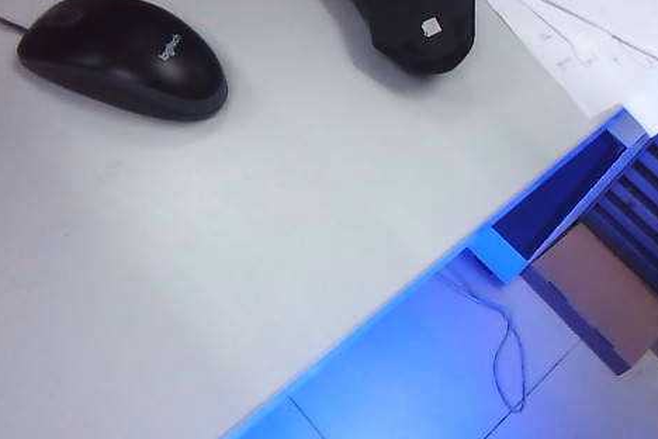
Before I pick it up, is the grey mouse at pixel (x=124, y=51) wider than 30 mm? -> yes
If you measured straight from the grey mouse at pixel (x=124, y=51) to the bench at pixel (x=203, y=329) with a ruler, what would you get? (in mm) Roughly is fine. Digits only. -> 153
